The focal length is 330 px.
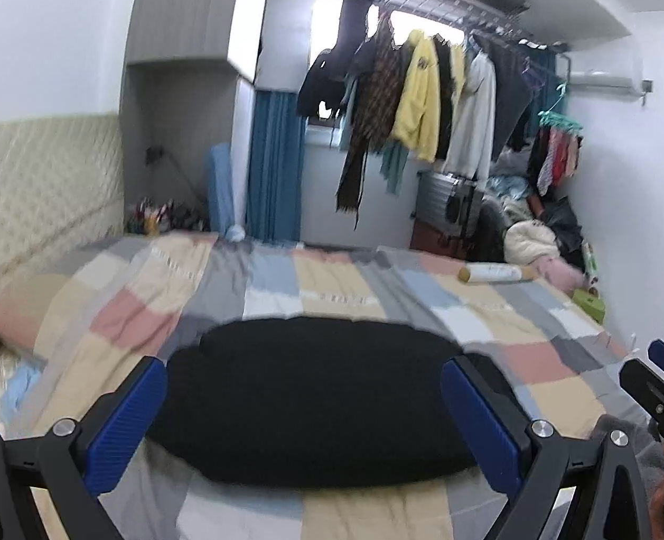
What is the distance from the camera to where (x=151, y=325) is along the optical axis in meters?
0.661

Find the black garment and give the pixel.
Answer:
(307, 397)

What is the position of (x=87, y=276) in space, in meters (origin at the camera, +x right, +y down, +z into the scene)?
(-0.625, 0.020, 0.667)

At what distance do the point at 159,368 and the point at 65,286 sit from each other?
77.7cm

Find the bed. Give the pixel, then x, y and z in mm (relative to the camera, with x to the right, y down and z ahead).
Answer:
(359,524), at (51, 369, 365)

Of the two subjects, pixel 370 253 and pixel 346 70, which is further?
pixel 346 70

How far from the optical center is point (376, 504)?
40.0 cm

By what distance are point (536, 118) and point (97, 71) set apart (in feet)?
8.470

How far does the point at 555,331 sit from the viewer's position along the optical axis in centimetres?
91.8

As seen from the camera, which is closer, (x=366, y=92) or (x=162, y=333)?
(x=162, y=333)

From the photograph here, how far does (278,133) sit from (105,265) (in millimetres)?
1740

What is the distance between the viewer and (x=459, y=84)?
1.385 meters

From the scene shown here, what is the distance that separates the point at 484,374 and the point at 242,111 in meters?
1.674

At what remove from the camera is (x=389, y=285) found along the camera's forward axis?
1051 mm

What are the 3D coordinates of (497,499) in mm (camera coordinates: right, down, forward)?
(290, 382, 393)

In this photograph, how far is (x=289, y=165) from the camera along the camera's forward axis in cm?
228.6

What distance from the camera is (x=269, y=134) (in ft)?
7.024

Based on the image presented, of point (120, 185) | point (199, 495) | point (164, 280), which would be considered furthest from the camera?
point (120, 185)

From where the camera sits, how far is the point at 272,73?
6.304ft
